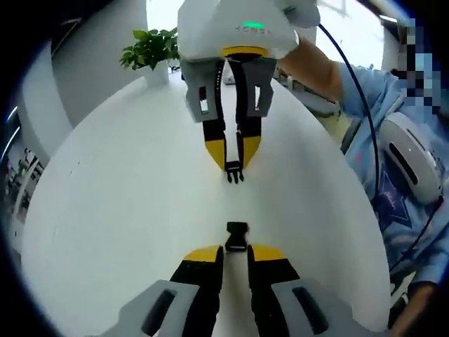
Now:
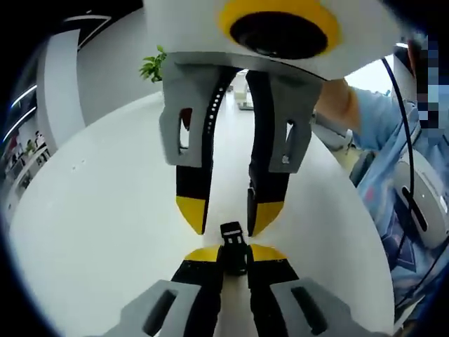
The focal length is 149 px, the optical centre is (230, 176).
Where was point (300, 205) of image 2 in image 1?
[289, 174]
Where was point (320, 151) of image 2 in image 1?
[307, 120]
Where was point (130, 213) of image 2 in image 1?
[134, 203]
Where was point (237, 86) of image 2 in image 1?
hidden
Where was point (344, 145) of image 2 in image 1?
[335, 112]
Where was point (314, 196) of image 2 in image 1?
[302, 165]
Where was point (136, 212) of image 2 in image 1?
[140, 201]
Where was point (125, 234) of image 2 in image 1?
[134, 223]
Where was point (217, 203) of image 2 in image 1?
[212, 180]
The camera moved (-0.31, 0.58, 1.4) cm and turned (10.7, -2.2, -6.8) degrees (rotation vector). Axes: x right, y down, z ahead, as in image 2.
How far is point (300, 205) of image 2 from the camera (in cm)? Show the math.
In image 1: (289, 174)
Lens distortion: too large to triangulate
Depth by eye ≈ 15.6 cm
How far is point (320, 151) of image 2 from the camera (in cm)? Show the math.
In image 1: (307, 120)
Lens distortion: too large to triangulate
Depth by eye ≈ 26.2 cm
